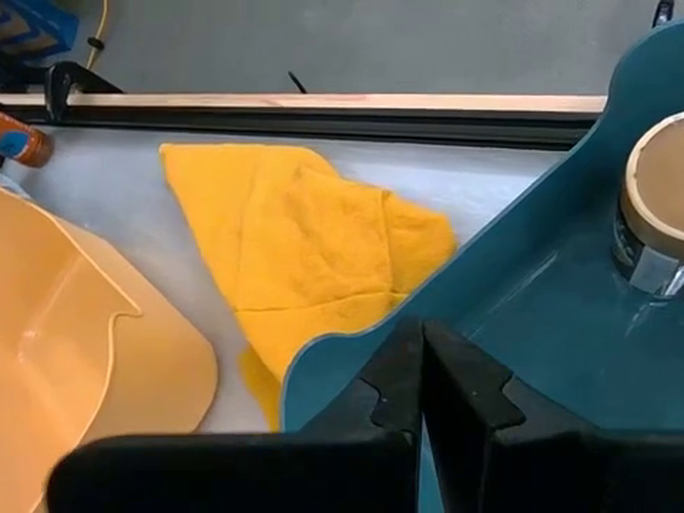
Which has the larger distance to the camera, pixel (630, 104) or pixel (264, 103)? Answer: pixel (264, 103)
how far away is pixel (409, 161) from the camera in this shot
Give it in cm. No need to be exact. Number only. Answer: 36
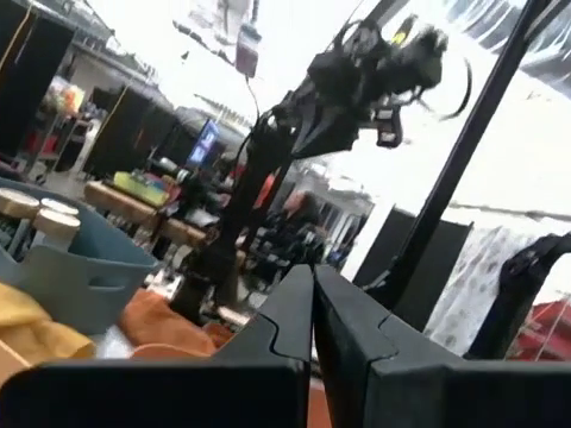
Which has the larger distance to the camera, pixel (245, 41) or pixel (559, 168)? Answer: pixel (245, 41)
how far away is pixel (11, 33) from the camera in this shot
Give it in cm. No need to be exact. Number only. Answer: 360
